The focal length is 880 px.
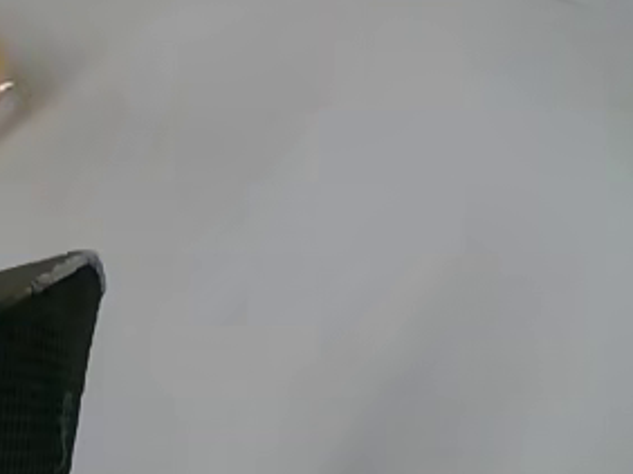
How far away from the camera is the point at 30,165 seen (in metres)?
0.258

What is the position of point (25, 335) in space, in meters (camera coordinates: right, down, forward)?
(-0.026, 0.009, 0.078)

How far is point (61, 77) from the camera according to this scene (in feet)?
0.945

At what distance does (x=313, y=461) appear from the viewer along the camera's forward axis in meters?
0.179

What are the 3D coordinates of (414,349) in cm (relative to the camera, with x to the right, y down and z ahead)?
(2.2, 2.5, 19.8)

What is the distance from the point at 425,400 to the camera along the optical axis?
0.188 meters

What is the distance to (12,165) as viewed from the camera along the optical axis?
0.258 meters

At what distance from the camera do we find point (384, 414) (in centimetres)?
18.6

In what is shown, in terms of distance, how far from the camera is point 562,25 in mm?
288

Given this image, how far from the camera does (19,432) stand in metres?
0.076

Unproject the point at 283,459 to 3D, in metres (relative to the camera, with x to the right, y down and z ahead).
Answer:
(-0.007, 0.045, 0.180)

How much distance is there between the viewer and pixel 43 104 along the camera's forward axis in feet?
0.914
